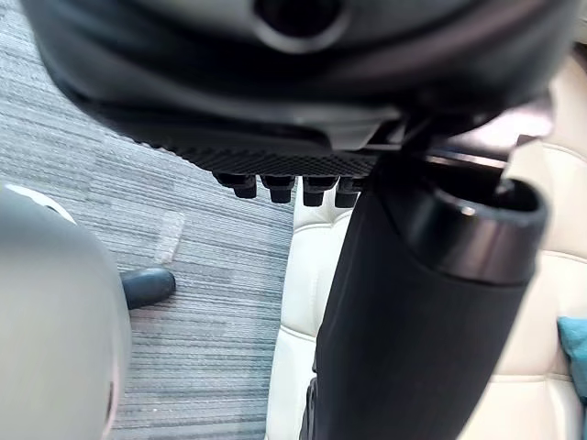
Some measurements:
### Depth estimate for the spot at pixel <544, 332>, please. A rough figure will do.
15 inches

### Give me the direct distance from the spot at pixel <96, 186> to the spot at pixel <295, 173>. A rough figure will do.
24 inches

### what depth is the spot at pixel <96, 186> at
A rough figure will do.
21 inches

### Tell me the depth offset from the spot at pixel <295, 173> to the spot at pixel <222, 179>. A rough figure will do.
1 inch

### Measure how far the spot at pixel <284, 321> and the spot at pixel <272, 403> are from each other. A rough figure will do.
6 inches

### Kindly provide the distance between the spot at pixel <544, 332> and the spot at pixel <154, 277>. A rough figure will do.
26 inches

